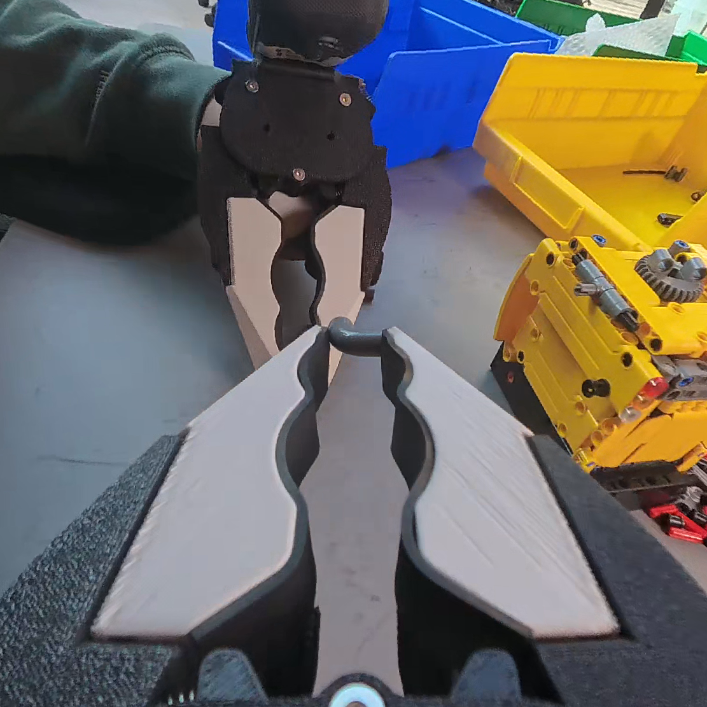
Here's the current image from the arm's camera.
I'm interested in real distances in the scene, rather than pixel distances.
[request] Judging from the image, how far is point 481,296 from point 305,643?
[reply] about 262 mm
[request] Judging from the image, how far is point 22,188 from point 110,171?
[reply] about 54 mm
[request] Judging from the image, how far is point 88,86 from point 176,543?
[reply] about 346 mm
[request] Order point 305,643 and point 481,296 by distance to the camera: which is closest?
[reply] point 305,643
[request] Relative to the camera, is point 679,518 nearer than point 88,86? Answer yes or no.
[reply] yes
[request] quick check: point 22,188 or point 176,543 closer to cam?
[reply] point 176,543
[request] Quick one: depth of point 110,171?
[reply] about 361 mm
